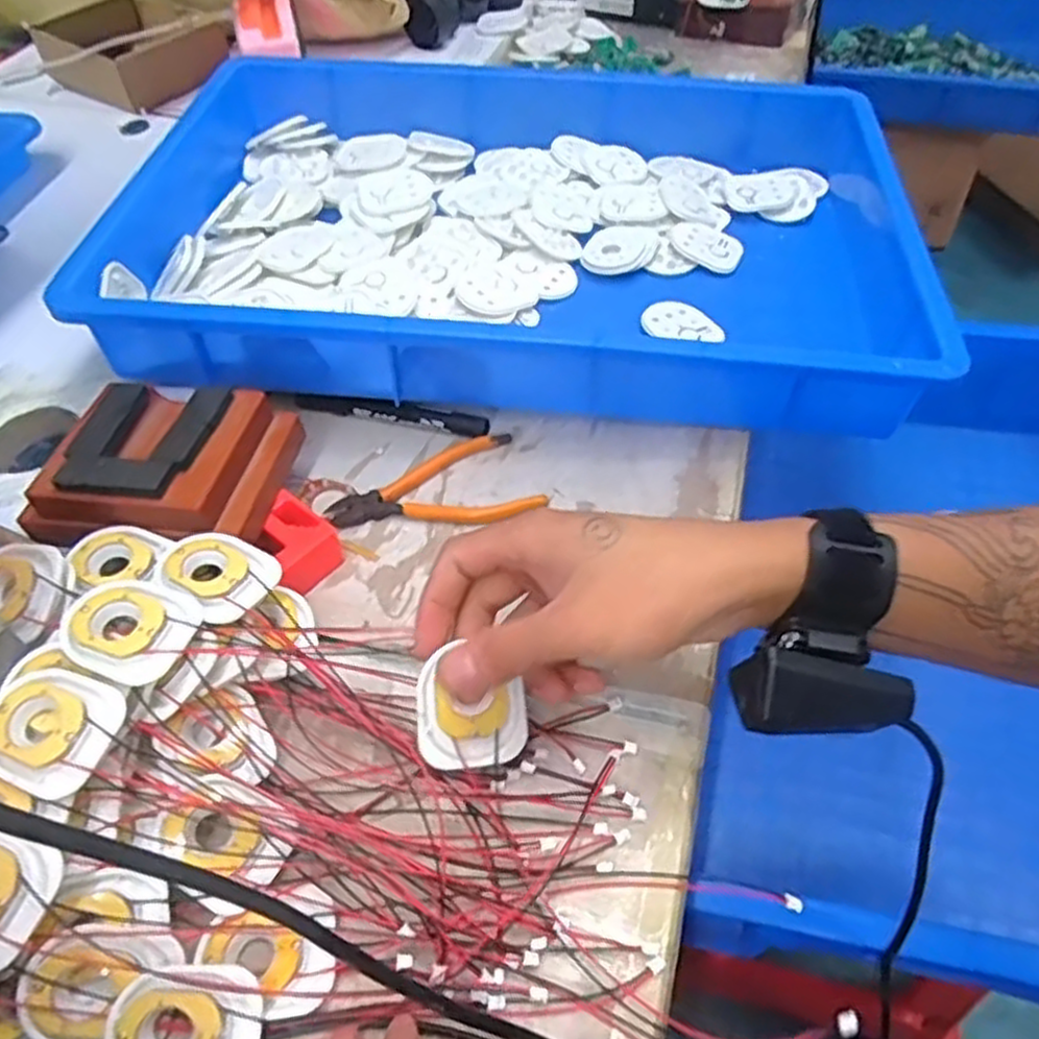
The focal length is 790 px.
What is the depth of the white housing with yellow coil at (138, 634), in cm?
37.2
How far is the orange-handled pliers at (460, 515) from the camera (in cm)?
49.4
